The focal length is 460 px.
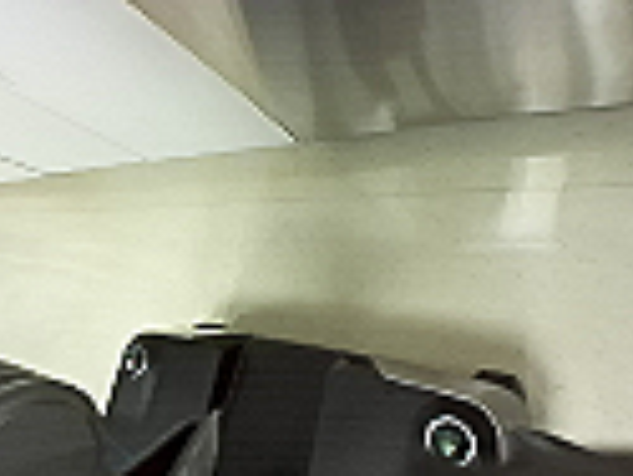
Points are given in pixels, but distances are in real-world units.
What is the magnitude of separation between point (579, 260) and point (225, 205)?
0.79 meters

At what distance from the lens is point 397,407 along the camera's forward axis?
0.58m

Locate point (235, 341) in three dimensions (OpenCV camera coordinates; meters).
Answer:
(-0.139, 0.178, 0.779)

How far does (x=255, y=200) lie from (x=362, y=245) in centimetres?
31.8

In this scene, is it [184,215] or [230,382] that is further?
[184,215]

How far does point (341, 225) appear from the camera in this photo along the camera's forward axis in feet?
3.28

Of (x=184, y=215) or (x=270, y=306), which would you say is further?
(x=184, y=215)

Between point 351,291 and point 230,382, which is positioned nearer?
point 230,382

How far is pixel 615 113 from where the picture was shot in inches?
31.90

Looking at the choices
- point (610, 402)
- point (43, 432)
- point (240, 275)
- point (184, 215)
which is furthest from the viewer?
point (184, 215)

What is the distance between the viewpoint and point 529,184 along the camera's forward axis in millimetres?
847

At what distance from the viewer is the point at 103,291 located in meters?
1.32

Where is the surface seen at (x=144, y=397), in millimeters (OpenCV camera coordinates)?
(-297, 276, 778)

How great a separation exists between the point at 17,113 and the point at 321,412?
3.070ft

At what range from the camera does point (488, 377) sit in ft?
2.23

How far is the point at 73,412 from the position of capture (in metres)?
0.29

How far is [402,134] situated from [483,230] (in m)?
0.27

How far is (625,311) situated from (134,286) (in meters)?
1.13

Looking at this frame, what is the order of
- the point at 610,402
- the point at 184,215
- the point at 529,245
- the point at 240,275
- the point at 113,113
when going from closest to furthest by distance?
the point at 610,402 < the point at 529,245 < the point at 113,113 < the point at 240,275 < the point at 184,215

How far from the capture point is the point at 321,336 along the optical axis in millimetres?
957

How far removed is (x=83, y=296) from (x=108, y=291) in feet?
0.38

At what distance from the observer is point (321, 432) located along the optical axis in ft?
2.00

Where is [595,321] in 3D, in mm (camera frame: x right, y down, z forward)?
(448, 135, 755)
